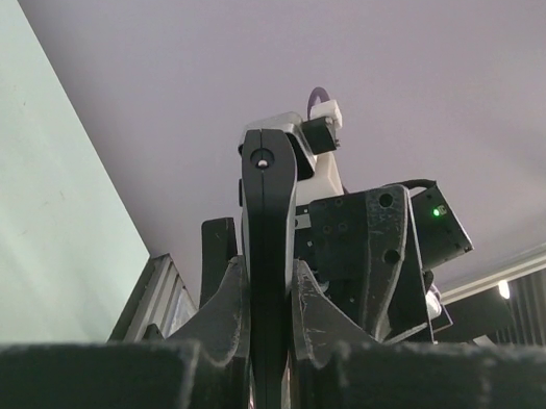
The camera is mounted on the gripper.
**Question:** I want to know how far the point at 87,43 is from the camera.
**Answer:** 660 mm

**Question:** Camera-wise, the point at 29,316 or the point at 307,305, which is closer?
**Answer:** The point at 307,305

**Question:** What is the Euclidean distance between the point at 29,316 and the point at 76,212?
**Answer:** 177 mm

